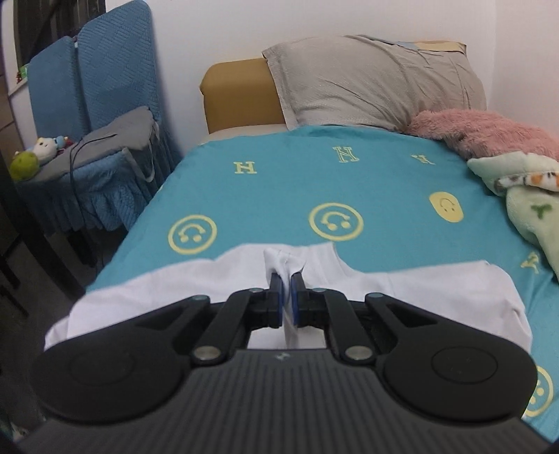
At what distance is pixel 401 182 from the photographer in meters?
0.418

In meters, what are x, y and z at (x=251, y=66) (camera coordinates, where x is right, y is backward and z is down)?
(-0.097, -0.679, -0.450)

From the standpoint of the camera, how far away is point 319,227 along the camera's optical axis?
13.53 inches

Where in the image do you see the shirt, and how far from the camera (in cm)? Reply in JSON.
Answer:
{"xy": [285, 260], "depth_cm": 14.1}

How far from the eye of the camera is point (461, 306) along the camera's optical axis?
0.182 meters

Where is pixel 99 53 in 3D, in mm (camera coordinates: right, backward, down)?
(-711, -656, -632)

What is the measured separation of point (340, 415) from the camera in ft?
0.126

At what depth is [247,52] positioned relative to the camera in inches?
28.31

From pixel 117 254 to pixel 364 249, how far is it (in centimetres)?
35.5

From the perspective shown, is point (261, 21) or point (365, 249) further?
point (261, 21)

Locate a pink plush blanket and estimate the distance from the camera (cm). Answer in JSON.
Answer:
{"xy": [482, 133], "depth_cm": 40.7}

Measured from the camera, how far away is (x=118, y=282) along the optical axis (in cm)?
28.2

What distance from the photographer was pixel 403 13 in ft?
1.924

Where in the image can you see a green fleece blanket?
(524, 196)

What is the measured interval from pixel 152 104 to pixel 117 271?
73.9 cm

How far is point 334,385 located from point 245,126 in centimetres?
74.8

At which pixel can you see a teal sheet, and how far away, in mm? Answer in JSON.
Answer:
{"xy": [297, 182], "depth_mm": 431}

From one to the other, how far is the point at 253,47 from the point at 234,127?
28.8cm

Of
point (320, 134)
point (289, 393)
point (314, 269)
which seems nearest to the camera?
point (289, 393)

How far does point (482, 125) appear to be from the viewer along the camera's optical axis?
420mm

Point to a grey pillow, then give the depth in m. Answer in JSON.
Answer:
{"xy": [370, 80], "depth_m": 0.567}

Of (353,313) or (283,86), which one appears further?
(283,86)
